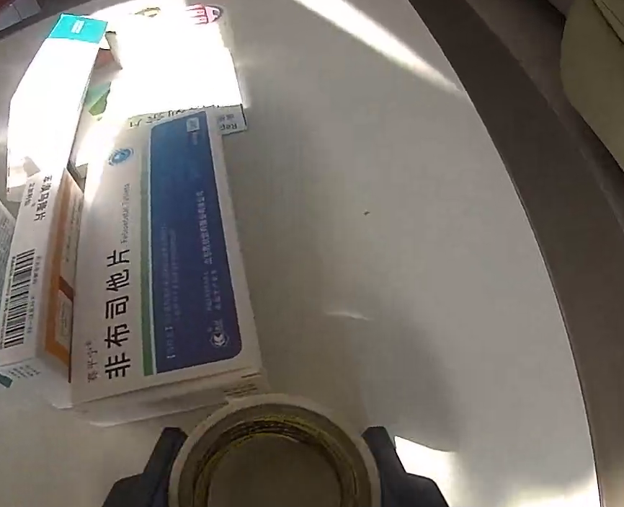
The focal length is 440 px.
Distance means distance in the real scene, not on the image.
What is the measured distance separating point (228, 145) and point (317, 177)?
50mm

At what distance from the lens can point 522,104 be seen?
8.44 inches

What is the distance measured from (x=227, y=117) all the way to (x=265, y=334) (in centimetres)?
11.8

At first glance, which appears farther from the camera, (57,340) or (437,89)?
(437,89)

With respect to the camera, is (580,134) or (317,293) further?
(580,134)

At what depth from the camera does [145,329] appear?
12.4cm

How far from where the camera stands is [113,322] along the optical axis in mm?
126

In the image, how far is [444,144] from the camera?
195 mm

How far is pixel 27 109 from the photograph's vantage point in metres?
0.17

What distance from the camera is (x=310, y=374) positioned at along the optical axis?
0.14 meters

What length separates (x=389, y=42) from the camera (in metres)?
0.26

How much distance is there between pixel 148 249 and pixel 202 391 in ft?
0.17

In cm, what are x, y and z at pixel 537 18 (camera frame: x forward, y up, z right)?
(143.6, 97.6, 90.7)

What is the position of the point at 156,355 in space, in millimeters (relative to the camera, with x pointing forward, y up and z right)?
(119, -29, -45)

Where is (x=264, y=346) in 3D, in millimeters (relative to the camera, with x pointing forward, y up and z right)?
(143, -31, -15)

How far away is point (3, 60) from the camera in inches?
13.87

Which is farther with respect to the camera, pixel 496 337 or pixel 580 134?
pixel 580 134

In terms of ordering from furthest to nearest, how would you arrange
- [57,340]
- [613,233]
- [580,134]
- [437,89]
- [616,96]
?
[580,134], [616,96], [437,89], [613,233], [57,340]

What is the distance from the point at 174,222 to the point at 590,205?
0.570 feet

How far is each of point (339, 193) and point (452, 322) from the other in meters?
0.07

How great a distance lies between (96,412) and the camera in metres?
0.12

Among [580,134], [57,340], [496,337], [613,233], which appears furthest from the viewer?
[580,134]

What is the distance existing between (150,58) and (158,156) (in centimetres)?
10.0
